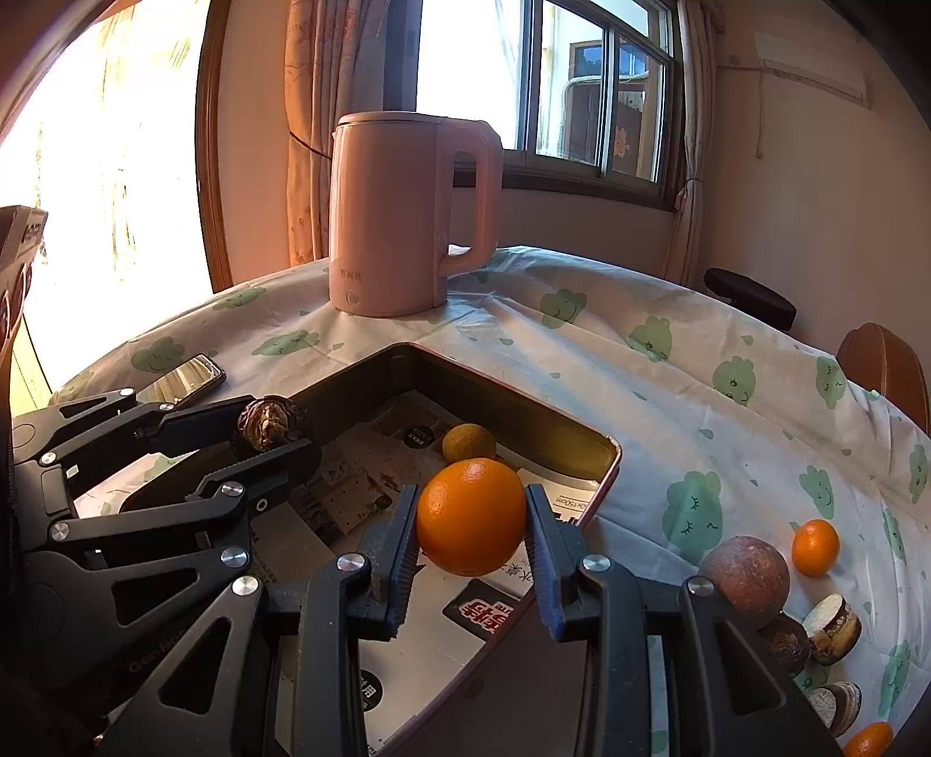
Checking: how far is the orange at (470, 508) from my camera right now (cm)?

The orange at (470, 508) sits about 9.7 centimetres away.

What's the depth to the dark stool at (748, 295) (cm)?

The camera is 135.9 centimetres from the dark stool at (748, 295).

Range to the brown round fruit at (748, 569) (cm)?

The brown round fruit at (748, 569) sits about 10.0 centimetres away.

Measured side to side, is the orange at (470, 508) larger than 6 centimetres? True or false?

false

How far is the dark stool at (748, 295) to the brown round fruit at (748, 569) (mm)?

Roughly 1923 millimetres in a straight line.

